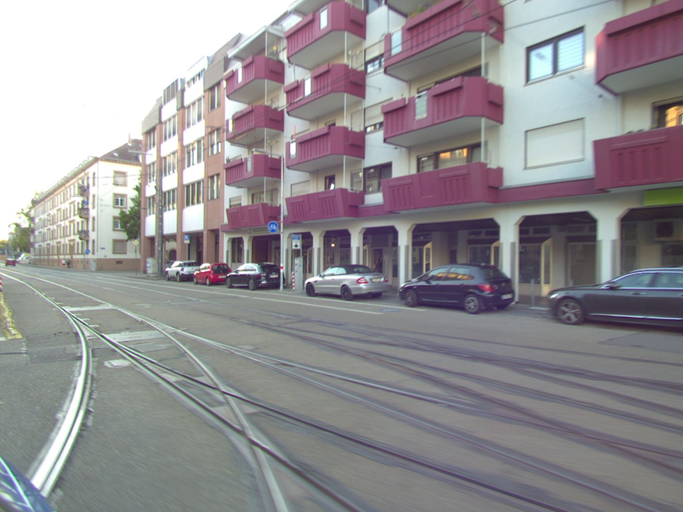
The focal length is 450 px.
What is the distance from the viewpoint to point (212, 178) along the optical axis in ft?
118

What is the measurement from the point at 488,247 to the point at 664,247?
6745 mm

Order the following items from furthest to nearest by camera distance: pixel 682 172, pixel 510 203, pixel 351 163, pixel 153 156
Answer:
pixel 153 156 → pixel 351 163 → pixel 510 203 → pixel 682 172

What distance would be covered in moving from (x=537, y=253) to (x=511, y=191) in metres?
4.85

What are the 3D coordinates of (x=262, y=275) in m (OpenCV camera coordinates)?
(-4.21, 1.03, 24.10)

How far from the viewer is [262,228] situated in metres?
28.4

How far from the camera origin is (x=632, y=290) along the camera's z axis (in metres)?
9.95

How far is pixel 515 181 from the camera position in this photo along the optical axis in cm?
1486

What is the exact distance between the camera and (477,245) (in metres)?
20.4

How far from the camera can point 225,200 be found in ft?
108

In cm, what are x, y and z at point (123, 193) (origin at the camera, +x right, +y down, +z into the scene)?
(-3094, -860, 6540)

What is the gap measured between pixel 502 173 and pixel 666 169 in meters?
5.16

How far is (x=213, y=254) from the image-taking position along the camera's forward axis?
35794 millimetres

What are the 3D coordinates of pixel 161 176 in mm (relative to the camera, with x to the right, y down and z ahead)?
(-15425, -6670, 39314)

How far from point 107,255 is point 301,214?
51292 millimetres

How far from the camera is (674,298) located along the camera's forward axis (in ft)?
30.4

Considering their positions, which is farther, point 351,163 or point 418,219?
point 351,163

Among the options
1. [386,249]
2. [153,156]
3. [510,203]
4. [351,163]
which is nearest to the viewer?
[510,203]

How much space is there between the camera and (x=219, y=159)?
3374 cm

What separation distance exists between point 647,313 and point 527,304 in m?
4.93

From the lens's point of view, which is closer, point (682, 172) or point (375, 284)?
point (682, 172)

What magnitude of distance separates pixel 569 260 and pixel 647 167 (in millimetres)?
7242

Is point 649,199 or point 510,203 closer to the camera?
point 649,199
